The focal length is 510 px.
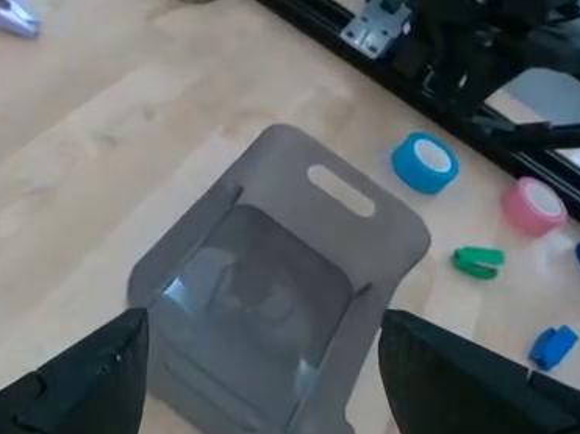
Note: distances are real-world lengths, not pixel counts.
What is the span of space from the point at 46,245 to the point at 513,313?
407 millimetres

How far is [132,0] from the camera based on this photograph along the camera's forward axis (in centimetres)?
51.0

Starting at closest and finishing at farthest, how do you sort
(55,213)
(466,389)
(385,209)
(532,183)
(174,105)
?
1. (466,389)
2. (55,213)
3. (385,209)
4. (174,105)
5. (532,183)

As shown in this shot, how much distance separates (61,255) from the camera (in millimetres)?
316

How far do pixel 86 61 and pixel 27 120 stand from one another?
94mm

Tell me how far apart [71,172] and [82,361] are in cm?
31.7

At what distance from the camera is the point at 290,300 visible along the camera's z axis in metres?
0.380

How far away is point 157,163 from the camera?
400mm

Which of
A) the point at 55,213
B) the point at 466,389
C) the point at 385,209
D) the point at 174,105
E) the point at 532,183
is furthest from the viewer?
the point at 532,183

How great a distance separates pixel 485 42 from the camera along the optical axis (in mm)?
450

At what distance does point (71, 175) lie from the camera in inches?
13.99

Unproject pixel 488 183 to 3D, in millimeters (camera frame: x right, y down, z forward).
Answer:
(217, -37, 601)

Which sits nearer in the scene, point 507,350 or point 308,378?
point 308,378

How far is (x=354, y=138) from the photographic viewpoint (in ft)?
1.774

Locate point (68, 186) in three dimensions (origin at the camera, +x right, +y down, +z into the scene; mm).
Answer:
(-161, -22, 349)

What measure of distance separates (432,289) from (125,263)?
10.48 inches

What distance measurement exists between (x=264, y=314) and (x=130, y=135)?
18.3 cm

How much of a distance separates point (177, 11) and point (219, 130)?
0.561 feet

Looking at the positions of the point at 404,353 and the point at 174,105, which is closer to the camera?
the point at 404,353

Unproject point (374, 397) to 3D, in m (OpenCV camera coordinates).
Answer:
(0.058, 0.128, 0.365)

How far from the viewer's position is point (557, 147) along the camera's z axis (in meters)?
0.597

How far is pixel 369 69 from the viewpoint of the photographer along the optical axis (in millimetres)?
619

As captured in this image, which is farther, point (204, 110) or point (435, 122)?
point (435, 122)
